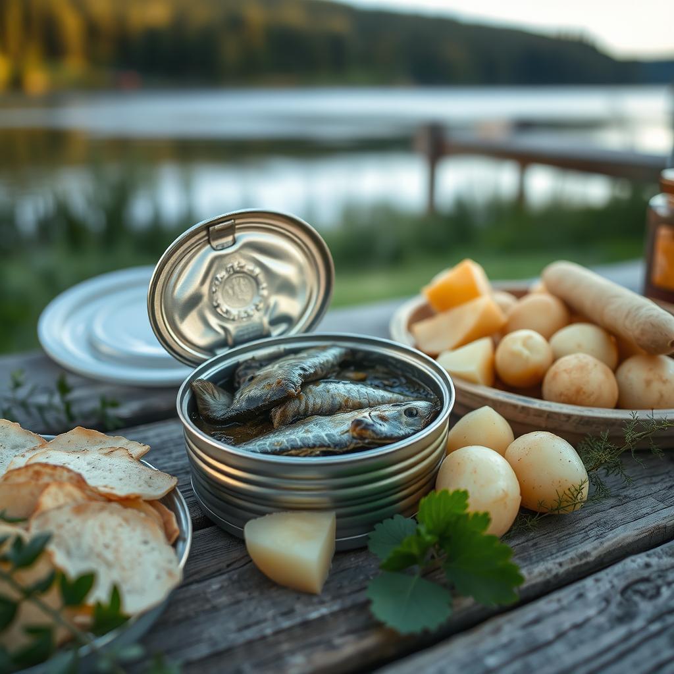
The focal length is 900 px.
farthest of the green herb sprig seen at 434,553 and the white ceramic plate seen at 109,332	The white ceramic plate
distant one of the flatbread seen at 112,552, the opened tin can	The opened tin can
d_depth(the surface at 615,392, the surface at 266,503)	6.4cm
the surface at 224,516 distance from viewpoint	30.5cm
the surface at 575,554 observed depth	29.5cm
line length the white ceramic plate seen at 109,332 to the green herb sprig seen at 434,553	22.3cm
